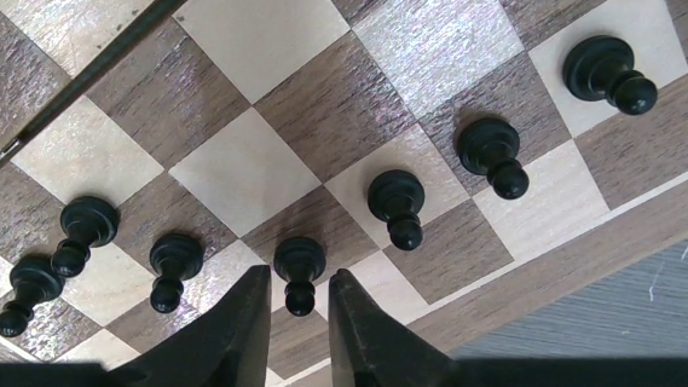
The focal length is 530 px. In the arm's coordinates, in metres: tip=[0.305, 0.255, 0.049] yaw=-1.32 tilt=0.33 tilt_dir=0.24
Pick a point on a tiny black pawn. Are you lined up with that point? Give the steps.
Tiny black pawn: at (300, 261)
Spot straight below the gripper: (296, 277)
Offset right in the picture ~ 0.002 m
Offset up in the picture ~ 0.003 m
Picture right, in the arm's axes = (cos(yaw), sin(yaw)) = (cos(-1.32), sin(-1.32)) = (0.248, -0.969)
Picture up, in the arm's axes = (-sin(yaw), cos(yaw)) = (0.969, 0.248)
Move = offset right * picture right + offset up * picture up = 0.002 * (0.248, -0.969) + 0.003 * (0.969, 0.248) = (0.003, -0.001) m
Target = tip + move = (0.305, 0.255) + (0.003, -0.001) = (0.308, 0.254) m
Length of the move = sqrt(0.003**2 + (-0.001)**2) = 0.003 m
Lined up (within 0.02 m)? 0.003 < 0.02, so yes
